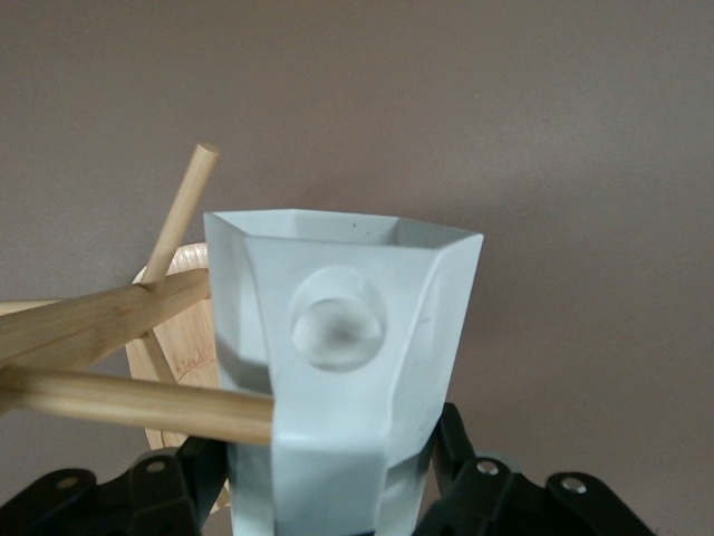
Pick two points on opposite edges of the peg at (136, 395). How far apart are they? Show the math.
True size ≈ 1.0 cm
Opposite edges: (132, 426), (139, 379)
Size in the image = sqrt((139 - 132)^2 + (426 - 379)^2) = 48 px
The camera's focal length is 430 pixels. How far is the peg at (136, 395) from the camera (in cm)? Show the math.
Depth = focal length * true size / size in the image = 430 * 1.0 / 48 = 9.0 cm
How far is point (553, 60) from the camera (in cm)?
37.6
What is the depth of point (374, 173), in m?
0.361
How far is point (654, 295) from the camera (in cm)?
40.5
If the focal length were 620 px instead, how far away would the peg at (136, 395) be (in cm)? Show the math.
Depth = focal length * true size / size in the image = 620 * 1.0 / 48 = 12.9 cm
